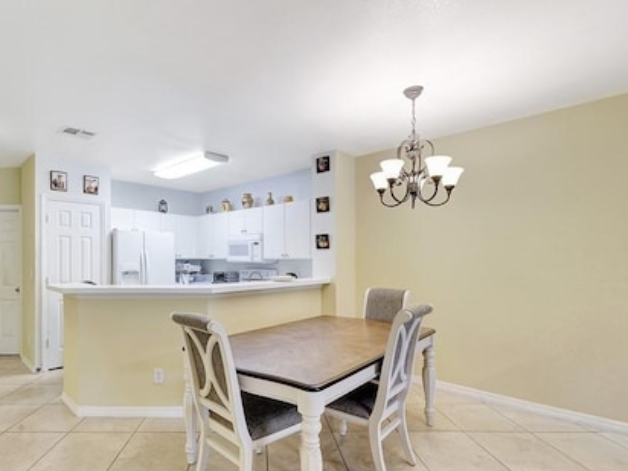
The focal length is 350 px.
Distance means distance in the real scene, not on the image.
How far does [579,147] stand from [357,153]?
5.98 ft

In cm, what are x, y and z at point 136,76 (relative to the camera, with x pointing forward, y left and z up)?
(213, 115, 101)

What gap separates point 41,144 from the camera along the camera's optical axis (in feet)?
10.5

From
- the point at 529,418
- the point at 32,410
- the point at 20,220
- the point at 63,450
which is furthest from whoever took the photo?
the point at 20,220

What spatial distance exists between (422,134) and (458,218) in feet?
2.79

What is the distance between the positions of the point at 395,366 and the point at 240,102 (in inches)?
81.1

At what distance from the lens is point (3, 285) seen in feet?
12.8

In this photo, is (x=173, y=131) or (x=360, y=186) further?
(x=360, y=186)

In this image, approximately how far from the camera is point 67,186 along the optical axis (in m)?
3.68

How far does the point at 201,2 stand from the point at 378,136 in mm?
2220

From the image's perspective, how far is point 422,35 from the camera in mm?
1995

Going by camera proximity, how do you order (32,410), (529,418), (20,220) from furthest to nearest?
(20,220)
(529,418)
(32,410)

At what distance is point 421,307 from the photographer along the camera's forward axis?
2.08 m

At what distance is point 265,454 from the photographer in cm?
216

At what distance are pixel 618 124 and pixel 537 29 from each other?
4.52 feet

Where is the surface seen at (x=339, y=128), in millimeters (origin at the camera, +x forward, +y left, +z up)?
(3258, -175, 940)

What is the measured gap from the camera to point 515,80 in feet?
8.46

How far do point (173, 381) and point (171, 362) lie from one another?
0.16m

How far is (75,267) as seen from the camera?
12.2 ft

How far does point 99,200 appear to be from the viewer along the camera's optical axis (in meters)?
3.97

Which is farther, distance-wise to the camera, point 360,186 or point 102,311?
point 360,186

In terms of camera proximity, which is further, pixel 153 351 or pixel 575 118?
pixel 575 118

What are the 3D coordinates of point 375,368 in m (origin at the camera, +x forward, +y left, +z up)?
(2.02, -0.32, -0.75)
